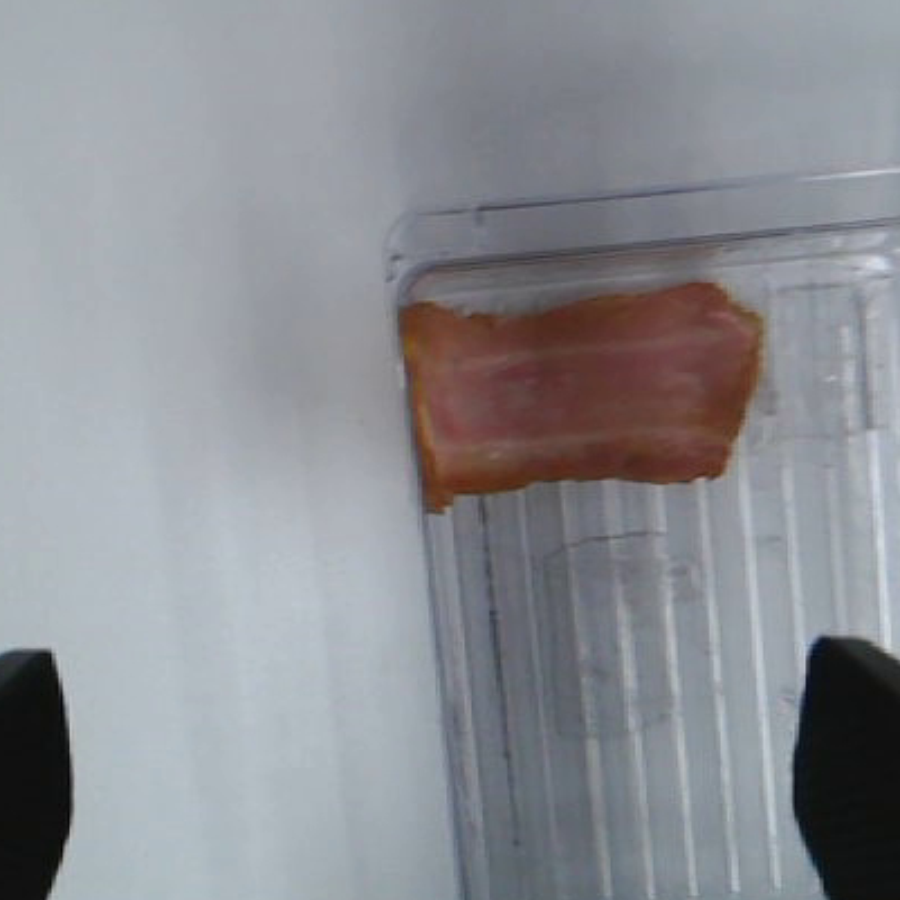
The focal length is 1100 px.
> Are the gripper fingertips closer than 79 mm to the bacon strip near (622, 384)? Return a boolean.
false
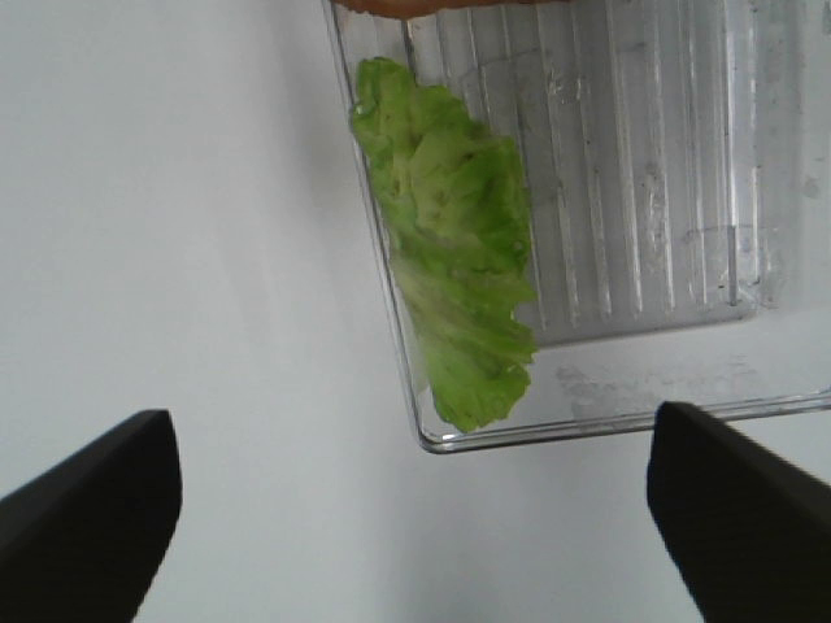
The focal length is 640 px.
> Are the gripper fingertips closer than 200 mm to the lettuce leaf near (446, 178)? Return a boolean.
true
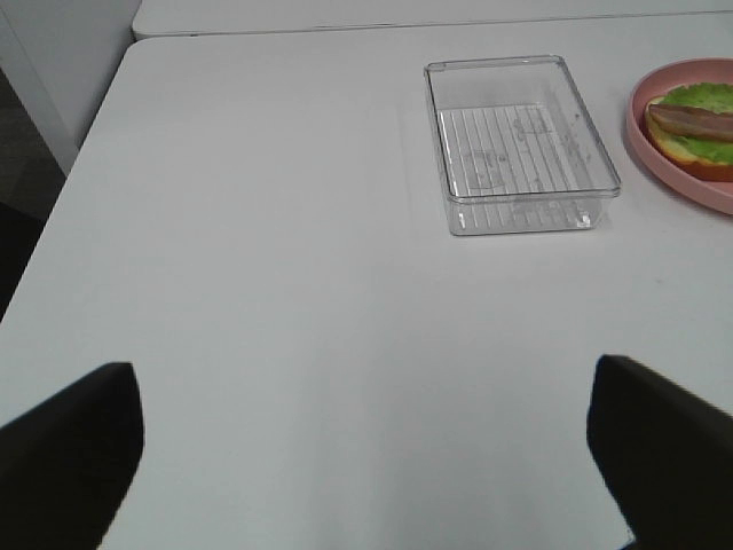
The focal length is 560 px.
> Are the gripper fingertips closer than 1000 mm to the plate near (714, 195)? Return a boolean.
true
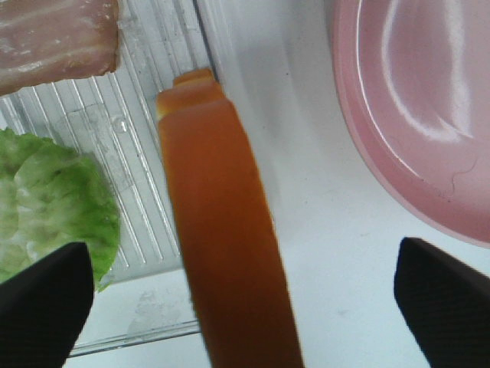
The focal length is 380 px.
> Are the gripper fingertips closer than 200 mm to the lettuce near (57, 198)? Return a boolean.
true
